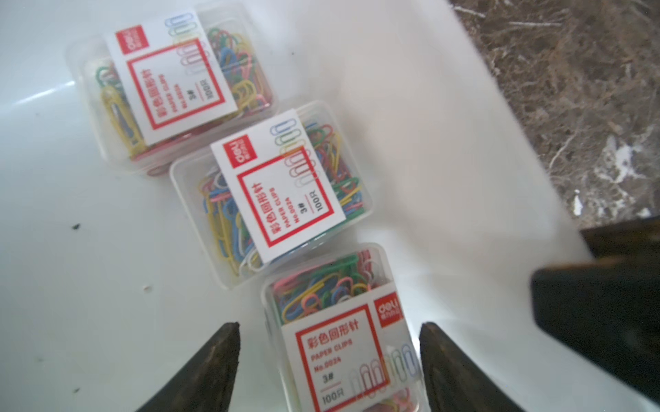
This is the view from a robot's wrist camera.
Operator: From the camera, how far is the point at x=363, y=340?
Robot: Around 3.4 inches.
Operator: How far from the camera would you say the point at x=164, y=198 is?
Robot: Around 4.1 inches.
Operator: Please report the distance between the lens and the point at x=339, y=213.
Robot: Around 3.6 inches.
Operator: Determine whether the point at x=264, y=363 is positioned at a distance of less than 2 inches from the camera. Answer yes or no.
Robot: No.
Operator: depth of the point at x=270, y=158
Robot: Around 3.5 inches.
